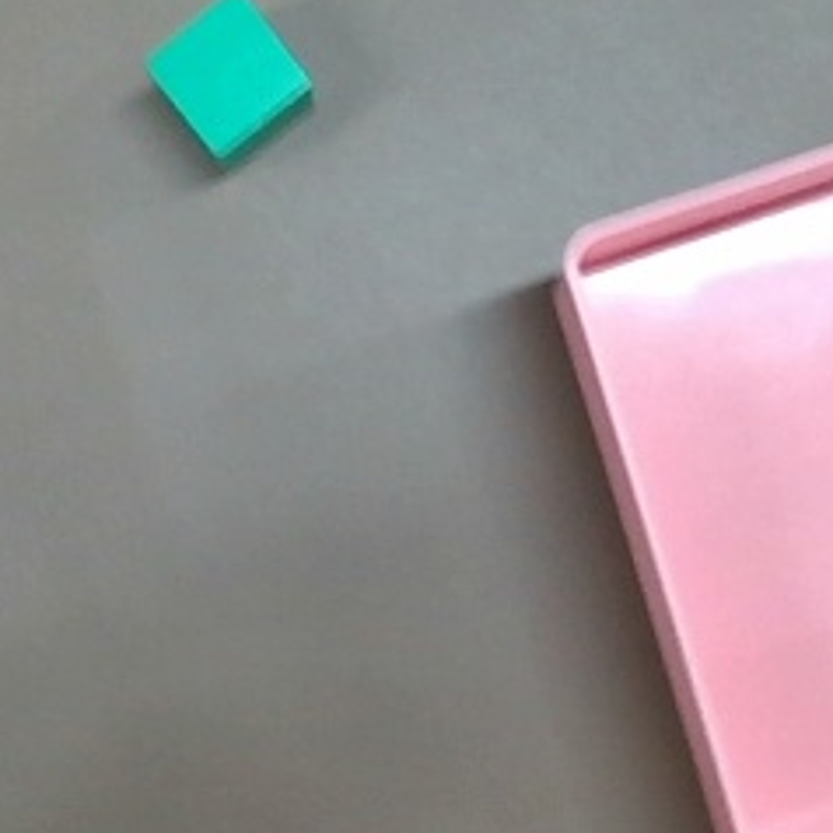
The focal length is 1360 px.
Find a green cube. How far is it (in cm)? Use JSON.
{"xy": [225, 68], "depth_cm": 55.4}
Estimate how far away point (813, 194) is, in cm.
58.1
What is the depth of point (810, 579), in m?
0.61
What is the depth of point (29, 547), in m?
0.62
